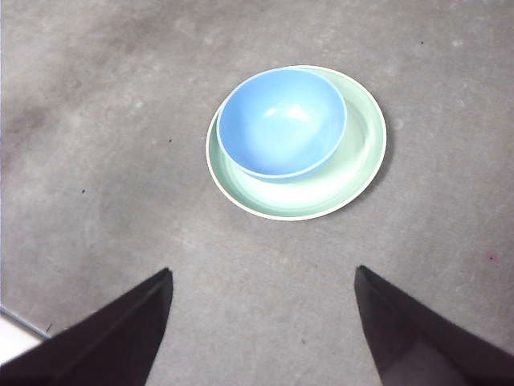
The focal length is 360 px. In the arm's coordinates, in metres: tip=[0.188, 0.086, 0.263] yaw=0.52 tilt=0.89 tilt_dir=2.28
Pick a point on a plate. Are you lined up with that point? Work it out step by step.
Plate: at (353, 172)
Going straight down, the gripper lands at: (318, 348)
Error right in the picture: about 0.050 m
Error up in the picture: about 0.176 m
Picture right, in the arm's axes = (cos(yaw), sin(yaw)) = (cos(0.52), sin(0.52)) = (0.868, 0.497)
Picture up, in the arm's axes = (-sin(yaw), cos(yaw)) = (-0.497, 0.868)
Move = error right * picture right + error up * picture up = 0.050 * (0.868, 0.497) + 0.176 * (-0.497, 0.868) = (-0.044, 0.178) m
Target = tip + move = (0.188, 0.086) + (-0.044, 0.178) = (0.144, 0.264) m
Length of the move = sqrt((-0.044)^2 + 0.178^2) = 0.183 m
Lined up (within 0.02 m)? 0.183 >= 0.02, so no
